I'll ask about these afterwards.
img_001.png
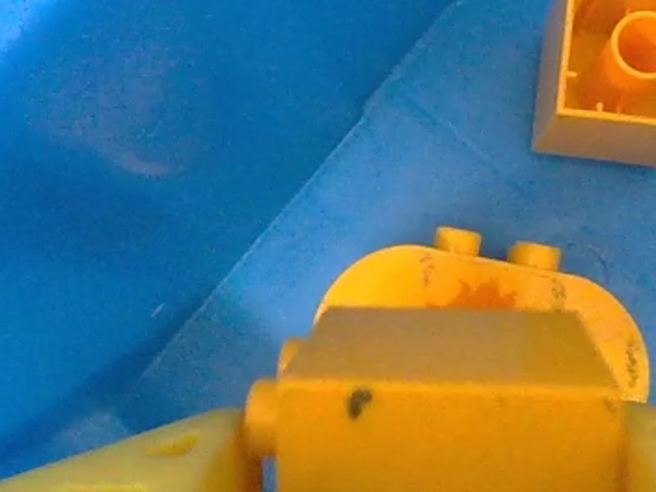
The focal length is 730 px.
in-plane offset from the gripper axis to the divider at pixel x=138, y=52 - 3.4 centimetres left / 4.7 centimetres up
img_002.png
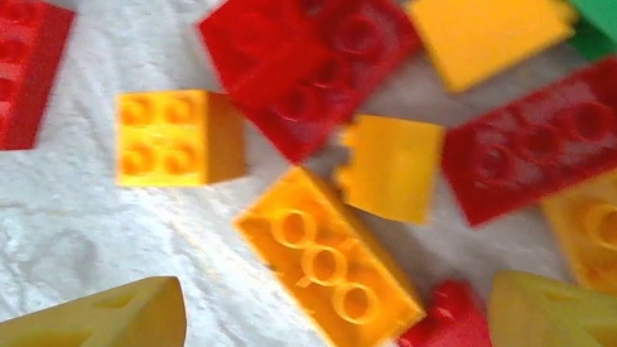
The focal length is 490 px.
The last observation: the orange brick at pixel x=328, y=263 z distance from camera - 16.9 centimetres
